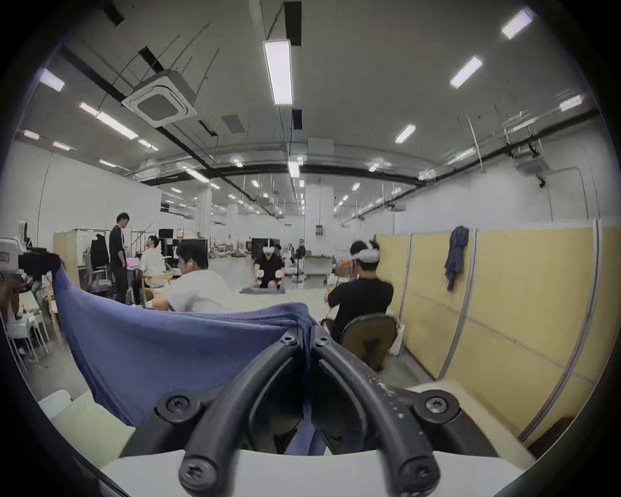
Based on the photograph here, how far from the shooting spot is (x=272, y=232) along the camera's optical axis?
7708 millimetres

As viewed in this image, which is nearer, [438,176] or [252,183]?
[438,176]

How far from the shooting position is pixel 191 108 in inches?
73.51

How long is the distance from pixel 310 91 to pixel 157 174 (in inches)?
265.13

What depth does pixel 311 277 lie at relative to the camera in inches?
241.90

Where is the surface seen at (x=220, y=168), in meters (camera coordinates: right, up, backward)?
(-3.093, 2.757, -5.429)

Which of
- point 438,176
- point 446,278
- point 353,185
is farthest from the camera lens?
point 353,185

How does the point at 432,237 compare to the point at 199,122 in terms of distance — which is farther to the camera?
the point at 199,122

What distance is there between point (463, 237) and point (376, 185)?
6.977 metres

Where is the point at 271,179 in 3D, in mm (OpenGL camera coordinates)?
(-1641, 2943, -7252)

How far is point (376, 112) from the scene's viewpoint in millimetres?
4293

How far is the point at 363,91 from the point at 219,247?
26.395 ft

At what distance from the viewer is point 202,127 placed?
15.782 feet

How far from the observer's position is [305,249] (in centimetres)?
560.0

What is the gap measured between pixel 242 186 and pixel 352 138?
504.0 centimetres

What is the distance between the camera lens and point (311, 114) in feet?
15.460

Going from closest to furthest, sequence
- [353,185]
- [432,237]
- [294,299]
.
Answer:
[432,237]
[294,299]
[353,185]

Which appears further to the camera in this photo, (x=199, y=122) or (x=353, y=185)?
(x=353, y=185)

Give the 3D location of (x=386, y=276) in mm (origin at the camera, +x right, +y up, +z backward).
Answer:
(1094, -401, -2500)

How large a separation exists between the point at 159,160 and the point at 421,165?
11.736 meters

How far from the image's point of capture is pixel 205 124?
15.319 feet

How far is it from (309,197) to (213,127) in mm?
4401

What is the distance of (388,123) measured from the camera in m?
4.716
